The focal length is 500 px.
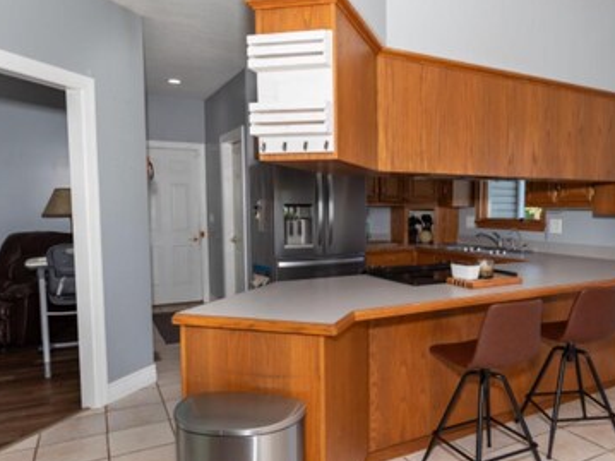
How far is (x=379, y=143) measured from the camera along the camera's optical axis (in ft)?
8.47

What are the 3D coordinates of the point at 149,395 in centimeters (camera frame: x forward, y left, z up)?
(373, 108, -118)

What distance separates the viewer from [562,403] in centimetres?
303

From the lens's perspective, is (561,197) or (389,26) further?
(561,197)

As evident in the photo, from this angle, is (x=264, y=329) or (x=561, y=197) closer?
(x=264, y=329)

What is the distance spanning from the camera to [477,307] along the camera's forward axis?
2.67 meters

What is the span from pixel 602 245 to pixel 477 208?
4.55ft

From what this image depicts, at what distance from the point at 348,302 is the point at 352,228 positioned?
201 cm

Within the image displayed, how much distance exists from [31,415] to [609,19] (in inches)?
178

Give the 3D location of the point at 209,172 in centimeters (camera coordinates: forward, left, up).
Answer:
(645, 114, 70)

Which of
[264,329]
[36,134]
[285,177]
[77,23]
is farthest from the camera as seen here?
[36,134]

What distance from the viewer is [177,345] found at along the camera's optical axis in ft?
16.2

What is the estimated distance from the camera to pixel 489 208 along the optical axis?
4636 mm

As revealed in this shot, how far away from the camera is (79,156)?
134 inches

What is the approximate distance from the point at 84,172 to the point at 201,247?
333 cm

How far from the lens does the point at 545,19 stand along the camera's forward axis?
2.87 metres

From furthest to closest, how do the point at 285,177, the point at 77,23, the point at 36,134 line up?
the point at 36,134
the point at 285,177
the point at 77,23

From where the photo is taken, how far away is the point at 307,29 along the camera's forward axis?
6.77 feet

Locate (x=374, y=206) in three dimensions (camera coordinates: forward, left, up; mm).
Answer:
(5090, -717, 242)

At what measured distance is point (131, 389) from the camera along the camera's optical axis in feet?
12.4

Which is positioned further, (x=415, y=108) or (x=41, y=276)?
(x=41, y=276)

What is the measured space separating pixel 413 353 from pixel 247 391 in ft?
3.10

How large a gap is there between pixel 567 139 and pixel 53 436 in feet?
11.9
